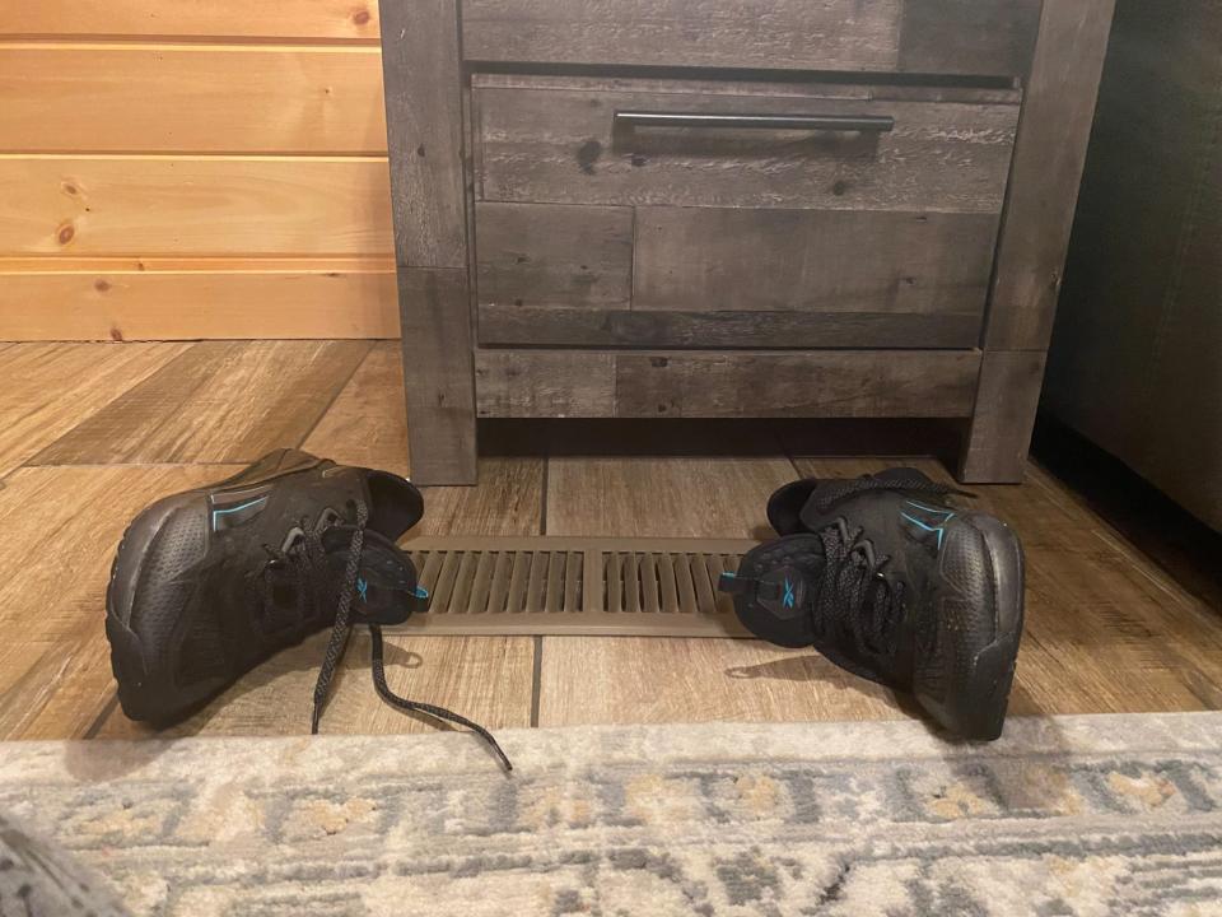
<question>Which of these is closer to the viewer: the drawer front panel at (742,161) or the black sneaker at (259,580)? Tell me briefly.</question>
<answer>the black sneaker</answer>
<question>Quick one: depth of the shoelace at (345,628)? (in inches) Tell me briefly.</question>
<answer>About 30.1 inches.</answer>
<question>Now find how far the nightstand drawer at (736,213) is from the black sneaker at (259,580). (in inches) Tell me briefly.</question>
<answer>The distance is about 20.7 inches.</answer>
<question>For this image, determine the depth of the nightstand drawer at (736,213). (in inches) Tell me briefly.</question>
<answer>It's roughly 39.9 inches from the lens.</answer>
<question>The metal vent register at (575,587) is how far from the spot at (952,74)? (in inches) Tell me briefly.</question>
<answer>approx 21.8 inches</answer>
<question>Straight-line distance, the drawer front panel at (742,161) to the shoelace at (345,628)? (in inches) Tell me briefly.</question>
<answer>It's about 21.0 inches.</answer>
